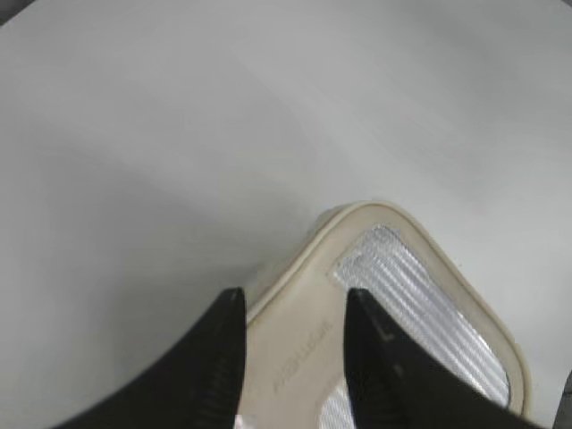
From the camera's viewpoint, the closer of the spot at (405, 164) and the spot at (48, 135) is the spot at (48, 135).
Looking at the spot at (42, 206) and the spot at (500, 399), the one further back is the spot at (42, 206).
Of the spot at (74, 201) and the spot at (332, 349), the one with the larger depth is the spot at (74, 201).
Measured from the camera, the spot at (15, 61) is 36.5 centimetres away.
